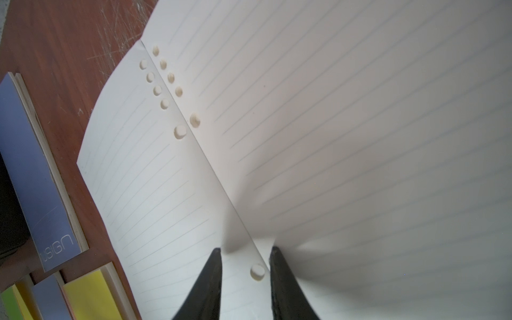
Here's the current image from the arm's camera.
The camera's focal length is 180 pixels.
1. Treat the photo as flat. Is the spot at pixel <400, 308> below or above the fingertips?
In the photo, the spot at pixel <400, 308> is below the fingertips.
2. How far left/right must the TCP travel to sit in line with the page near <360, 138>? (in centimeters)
4.4 cm to the right, more or less.
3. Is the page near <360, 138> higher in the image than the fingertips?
Yes.
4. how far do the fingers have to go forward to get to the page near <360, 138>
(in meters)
0.005 m in the pointing direction.
